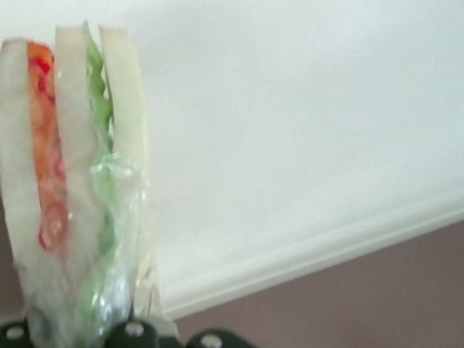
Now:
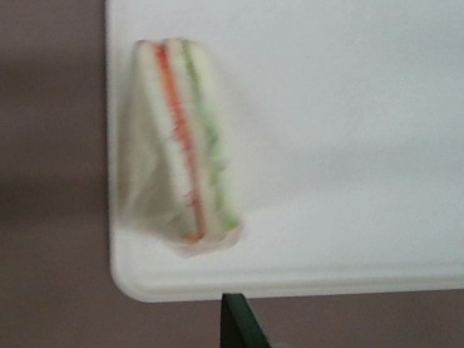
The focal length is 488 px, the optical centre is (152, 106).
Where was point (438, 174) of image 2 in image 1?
[444, 63]
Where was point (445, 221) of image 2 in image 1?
out of view
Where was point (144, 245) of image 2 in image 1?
hidden
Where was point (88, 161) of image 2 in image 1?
out of view
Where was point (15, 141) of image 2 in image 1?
out of view
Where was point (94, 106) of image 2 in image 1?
out of view
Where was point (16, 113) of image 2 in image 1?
out of view
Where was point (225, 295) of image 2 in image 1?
on the gripper
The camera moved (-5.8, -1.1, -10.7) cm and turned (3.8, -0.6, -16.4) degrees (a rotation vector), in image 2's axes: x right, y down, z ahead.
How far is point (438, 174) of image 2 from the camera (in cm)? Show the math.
Match in image 1: (444, 63)
Lens distortion: small
Without the rotation = (444, 63) rotated by (-3.8, 0.6, 16.4) degrees = (447, 180)
Disparity in x = 447 − 438 = 9 px, too small to triangulate
Depth by eye ≈ 39.5 cm
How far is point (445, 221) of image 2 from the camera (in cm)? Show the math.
Match in image 1: out of view, so can't triangulate
Depth by eye ≈ 40.4 cm
